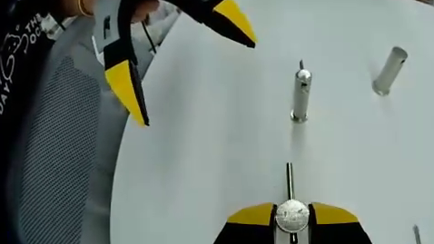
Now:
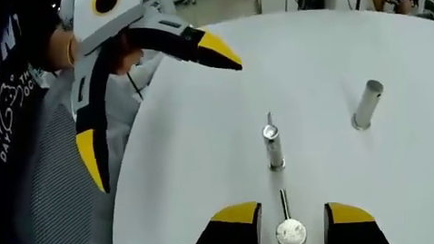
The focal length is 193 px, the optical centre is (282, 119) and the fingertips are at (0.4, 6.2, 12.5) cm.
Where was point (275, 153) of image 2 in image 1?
[302, 101]
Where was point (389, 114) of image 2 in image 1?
[407, 86]
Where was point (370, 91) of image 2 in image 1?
[395, 56]
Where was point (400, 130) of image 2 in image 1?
[416, 101]
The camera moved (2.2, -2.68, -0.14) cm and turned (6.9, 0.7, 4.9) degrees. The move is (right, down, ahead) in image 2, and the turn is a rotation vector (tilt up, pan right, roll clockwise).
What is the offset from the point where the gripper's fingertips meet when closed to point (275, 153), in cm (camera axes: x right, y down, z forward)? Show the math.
In image 1: (302, 101)
Lens distortion: small
Without the rotation = (302, 101) rotated by (-6.9, -0.7, -4.9) degrees = (299, 123)
Shift in y = 123 - 153 = -30 px
Pixels from centre = 123 - 119 = 4 px
Depth = (focal length * move down - pixels from centre * move ahead) / shift = (193 * (-2.68) - 4 * (-0.14)) / (-30) = (-517.24 - (-0.56)) / (-30) = -516.68 / (-30) = 17.2 cm
Right of the camera = (x - centre x) * depth / focal length = (275 - 282) * 17.2 / 193 = -0.6 cm
Down from the camera = (y - centre y) * depth / focal length = (153 - 119) * 17.2 / 193 = 3.0 cm
Offset = (right, down, depth) - fingertips = (-0.6, 3.0, 17.2) - (0.4, 6.2, 12.5) = (-1.0, -3.2, 4.7) cm
Is that point where the fingertips would close? no
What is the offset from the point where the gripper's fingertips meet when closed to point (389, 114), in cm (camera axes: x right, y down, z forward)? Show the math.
In image 1: (407, 86)
Lens distortion: too large to triangulate
Depth by eye ≈ 23.9 cm
Right of the camera ≈ 14.7 cm
Down from the camera ≈ -0.6 cm
Offset = (right, down, depth) - fingertips = (14.7, -0.6, 23.9) - (0.4, 6.2, 12.5) = (14.3, -6.8, 11.4) cm
Is that point where the fingertips would close? no
